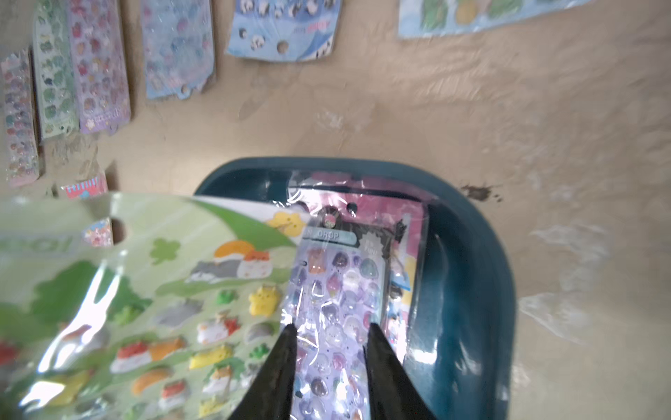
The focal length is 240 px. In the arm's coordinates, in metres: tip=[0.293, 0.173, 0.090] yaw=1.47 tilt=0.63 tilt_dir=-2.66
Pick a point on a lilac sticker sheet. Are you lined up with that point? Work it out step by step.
Lilac sticker sheet: at (337, 291)
Going straight down, the gripper lands at: (371, 294)
Error right in the picture ≈ -0.024 m
Error up in the picture ≈ 0.000 m
Picture right, in the arm's axes = (cos(yaw), sin(yaw)) = (cos(1.47), sin(1.47)) = (0.101, 0.995)
Picture up, in the arm's axes = (-sin(yaw), cos(yaw)) = (-0.995, 0.101)
Move = error right * picture right + error up * picture up = -0.024 * (0.101, 0.995) + 0.000 * (-0.995, 0.101) = (-0.002, -0.024) m
New position = tip + move = (0.293, 0.173) + (-0.002, -0.024) = (0.291, 0.149) m
Length of the move = sqrt((-0.002)^2 + (-0.024)^2) = 0.024 m
Lined up (within 0.02 m)? 0.024 >= 0.02, so no
